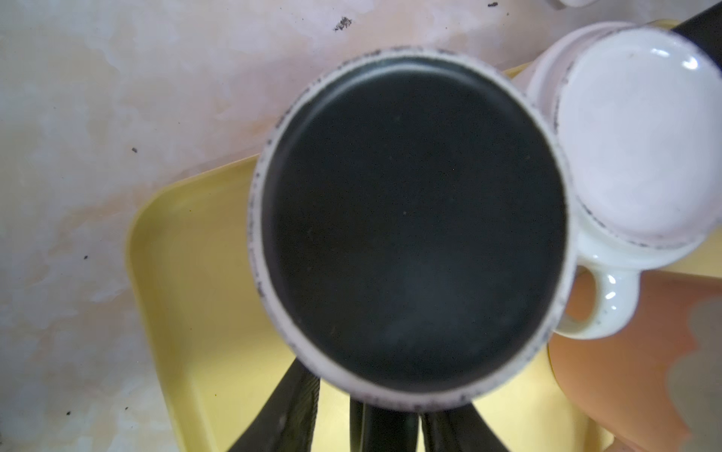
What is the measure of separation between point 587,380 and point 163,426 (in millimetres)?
232

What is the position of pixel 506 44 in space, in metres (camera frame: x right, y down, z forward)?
(0.096, -0.108, 0.172)

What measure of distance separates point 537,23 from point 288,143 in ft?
0.68

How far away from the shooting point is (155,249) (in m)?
0.14

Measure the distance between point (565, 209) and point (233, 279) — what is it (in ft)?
0.51

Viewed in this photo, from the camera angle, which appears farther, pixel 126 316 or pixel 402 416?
pixel 126 316

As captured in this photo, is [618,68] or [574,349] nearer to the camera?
[618,68]

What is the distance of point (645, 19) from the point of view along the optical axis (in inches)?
7.18

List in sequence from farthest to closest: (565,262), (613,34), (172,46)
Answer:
(172,46) → (613,34) → (565,262)

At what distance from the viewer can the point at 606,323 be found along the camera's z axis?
0.322ft

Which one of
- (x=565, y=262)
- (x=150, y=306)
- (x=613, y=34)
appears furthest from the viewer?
(x=150, y=306)

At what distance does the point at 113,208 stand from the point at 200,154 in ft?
0.18

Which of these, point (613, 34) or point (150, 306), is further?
point (150, 306)

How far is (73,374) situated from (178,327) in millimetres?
60

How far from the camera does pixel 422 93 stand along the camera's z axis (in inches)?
2.61

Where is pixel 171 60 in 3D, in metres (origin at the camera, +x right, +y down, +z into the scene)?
(-0.119, -0.088, 0.154)

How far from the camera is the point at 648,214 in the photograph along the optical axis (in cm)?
8.2

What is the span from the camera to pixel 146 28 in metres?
0.15

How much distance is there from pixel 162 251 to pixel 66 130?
0.09 metres

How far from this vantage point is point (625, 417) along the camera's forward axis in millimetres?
118

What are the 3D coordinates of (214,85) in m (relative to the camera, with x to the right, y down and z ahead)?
(-0.093, -0.074, 0.155)

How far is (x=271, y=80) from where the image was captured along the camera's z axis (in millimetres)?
158

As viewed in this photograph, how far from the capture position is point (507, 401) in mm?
154
